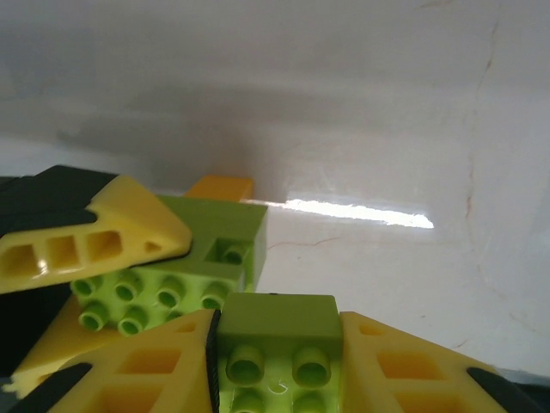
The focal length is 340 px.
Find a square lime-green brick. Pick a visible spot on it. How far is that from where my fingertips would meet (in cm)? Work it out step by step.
Where the fingertips would meet: at (278, 327), depth ≈ 9.4 cm
Square lime-green brick: at (193, 281), depth ≈ 11.8 cm
Forward = object depth − fingertip depth = 11.8 − 9.4 = 2.4 cm
Right of the fingertips ≈ -2.9 cm
Down from the fingertips ≈ -0.7 cm
Distance = √(forward² + right² + down²) = √(2.4² + (-2.9)² + (-0.7)²) = 3.8 cm
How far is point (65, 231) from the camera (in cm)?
10.5
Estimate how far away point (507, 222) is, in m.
0.20
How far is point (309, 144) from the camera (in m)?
0.20
